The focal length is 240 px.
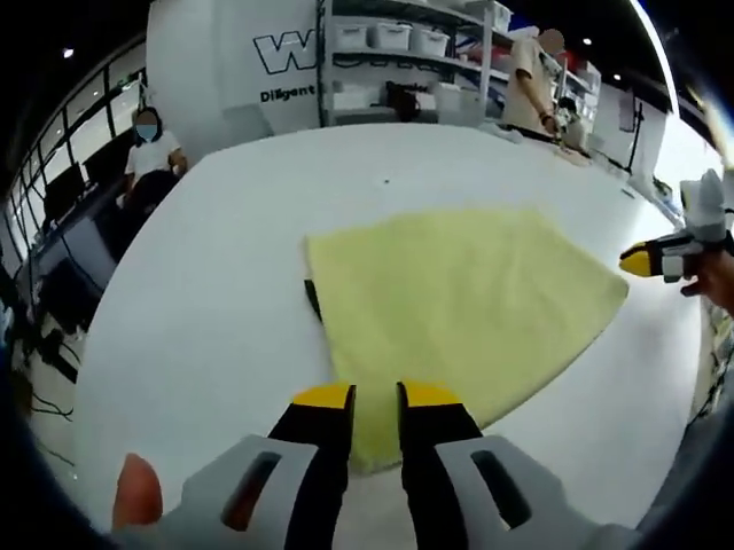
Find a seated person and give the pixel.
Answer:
(149,143)

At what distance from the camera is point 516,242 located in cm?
24.9

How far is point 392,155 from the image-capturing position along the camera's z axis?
48.2cm

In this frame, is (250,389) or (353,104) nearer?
(250,389)

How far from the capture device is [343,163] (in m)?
0.438

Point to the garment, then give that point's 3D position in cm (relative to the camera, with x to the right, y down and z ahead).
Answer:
(459, 311), at (6.8, 2.9, 18.2)

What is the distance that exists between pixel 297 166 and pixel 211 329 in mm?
375

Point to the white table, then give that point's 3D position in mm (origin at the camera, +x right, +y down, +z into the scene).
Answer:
(207, 275), at (-175, 1, 214)

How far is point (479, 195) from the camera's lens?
346mm

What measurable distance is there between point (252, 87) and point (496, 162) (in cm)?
229.5

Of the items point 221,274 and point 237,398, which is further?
point 221,274

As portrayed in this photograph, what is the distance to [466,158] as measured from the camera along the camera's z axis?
1.638ft

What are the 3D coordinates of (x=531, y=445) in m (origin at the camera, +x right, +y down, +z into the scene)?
(0.103, 0.111, 0.103)

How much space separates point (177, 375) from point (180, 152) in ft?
6.195

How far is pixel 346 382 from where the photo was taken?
0.463 feet

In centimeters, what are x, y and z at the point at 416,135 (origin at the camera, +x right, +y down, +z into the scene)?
(13.5, -42.8, 65.5)

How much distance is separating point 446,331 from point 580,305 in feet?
0.538

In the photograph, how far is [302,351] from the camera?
16.1cm

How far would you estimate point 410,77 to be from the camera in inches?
77.65

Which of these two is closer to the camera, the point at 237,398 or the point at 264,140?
the point at 237,398
